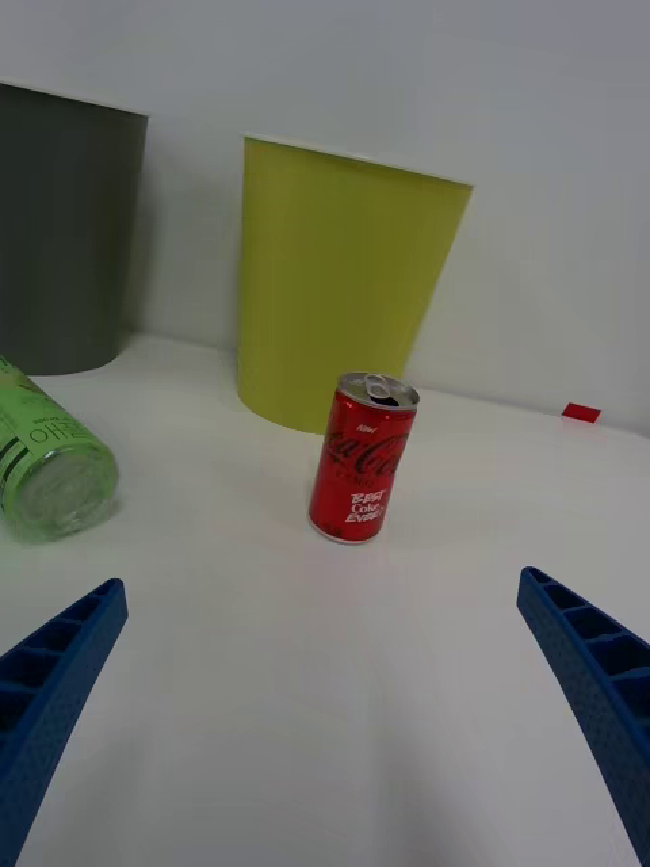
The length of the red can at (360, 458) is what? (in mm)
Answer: Best guess, 112 mm.
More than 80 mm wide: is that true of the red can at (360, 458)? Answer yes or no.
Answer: No.
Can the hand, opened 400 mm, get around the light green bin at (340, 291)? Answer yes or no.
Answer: Yes.
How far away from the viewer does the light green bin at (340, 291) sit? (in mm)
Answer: It's about 418 mm away.
